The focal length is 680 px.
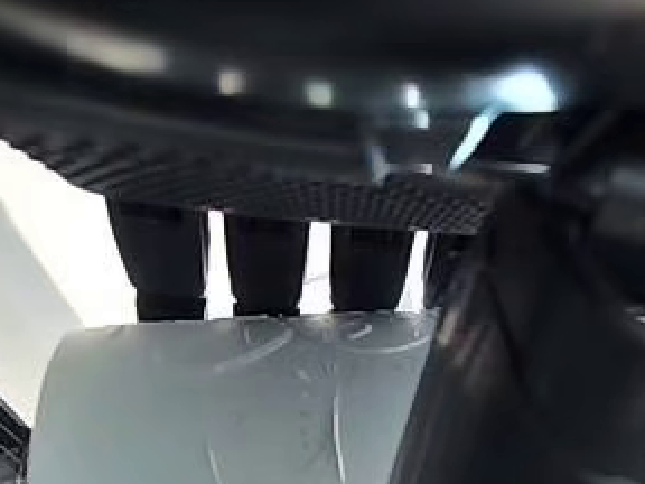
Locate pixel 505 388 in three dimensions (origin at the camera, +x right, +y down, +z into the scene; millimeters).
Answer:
(14, 11, 52)

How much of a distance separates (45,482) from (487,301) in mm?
73

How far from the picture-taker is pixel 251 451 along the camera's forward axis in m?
0.10

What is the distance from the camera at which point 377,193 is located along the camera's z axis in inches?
3.09

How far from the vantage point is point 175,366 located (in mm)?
107

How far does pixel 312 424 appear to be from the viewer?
0.10m

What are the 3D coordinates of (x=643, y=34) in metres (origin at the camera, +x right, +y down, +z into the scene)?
(0.022, -0.014, 0.049)

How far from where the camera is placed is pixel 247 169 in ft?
0.24

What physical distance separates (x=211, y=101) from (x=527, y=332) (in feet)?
0.10

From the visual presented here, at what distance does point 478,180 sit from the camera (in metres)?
0.06

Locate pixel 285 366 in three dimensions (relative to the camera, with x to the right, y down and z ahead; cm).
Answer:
(-0.6, 1.9, 10.5)

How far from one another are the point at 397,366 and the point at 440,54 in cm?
6.0

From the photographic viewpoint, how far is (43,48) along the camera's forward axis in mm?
53

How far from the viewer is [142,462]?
3.80 inches

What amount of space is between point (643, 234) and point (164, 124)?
0.125 feet

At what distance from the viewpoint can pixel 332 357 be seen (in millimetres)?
105

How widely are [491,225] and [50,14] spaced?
36 mm
